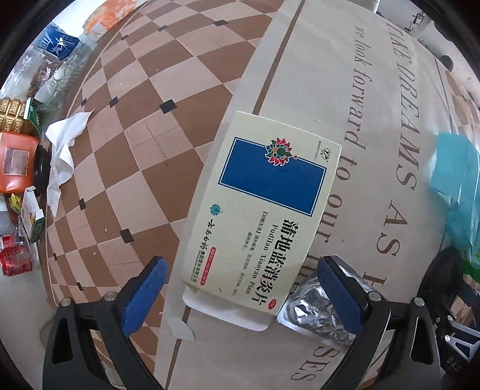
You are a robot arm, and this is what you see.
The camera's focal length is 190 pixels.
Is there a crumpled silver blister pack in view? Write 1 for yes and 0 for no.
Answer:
1
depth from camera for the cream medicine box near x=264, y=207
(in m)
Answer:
In this image, the depth of the cream medicine box near x=264, y=207 is roughly 0.095 m.
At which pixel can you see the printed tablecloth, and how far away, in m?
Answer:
x=375, y=126, 0.101 m
